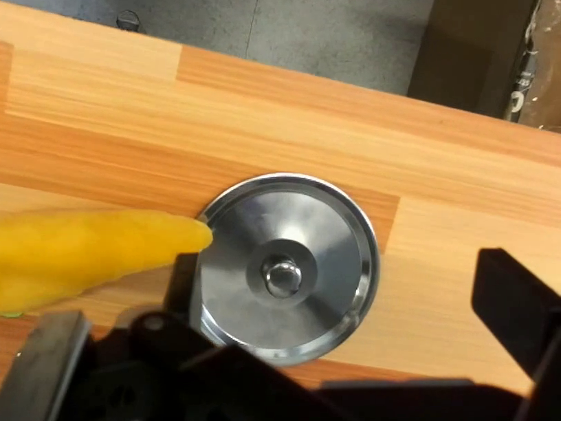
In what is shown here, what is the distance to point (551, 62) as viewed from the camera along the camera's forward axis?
851 millimetres

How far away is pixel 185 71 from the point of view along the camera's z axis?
0.23m

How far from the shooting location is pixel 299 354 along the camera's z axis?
0.26m

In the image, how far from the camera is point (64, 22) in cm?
21.7

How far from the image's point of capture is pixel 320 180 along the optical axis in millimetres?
247

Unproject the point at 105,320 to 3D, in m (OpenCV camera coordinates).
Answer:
(-0.085, 0.054, 0.241)

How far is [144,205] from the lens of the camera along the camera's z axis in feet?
0.78

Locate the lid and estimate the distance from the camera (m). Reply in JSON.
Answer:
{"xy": [289, 310], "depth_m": 0.257}

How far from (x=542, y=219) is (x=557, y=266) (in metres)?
0.03

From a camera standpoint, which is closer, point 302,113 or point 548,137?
point 302,113

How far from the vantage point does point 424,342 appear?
0.903 ft

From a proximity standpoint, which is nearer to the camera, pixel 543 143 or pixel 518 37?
pixel 543 143

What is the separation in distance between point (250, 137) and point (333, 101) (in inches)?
1.70

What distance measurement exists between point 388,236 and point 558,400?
18.3 cm

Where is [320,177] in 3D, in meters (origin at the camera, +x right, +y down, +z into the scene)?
(0.019, -0.016, 0.249)

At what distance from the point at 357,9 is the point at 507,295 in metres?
0.76

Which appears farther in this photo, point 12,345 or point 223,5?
point 223,5

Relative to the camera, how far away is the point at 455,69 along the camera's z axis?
2.251ft
